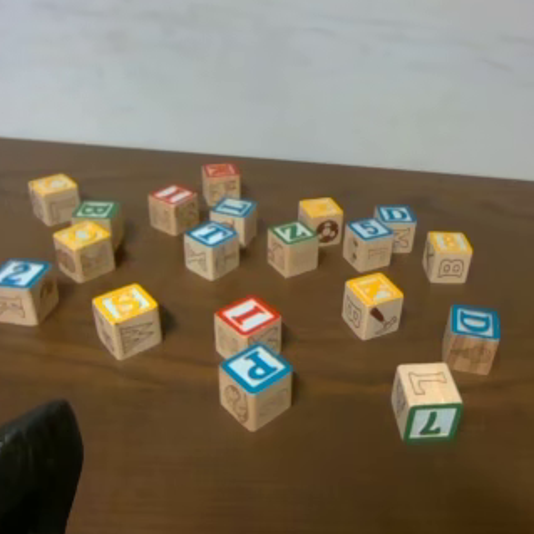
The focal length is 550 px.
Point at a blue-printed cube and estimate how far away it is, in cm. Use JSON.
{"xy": [474, 325], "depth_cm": 34.5}
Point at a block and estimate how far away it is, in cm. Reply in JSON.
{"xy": [255, 370], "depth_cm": 29.2}
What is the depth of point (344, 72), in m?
0.574
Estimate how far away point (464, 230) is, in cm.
52.1
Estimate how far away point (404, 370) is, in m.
0.305
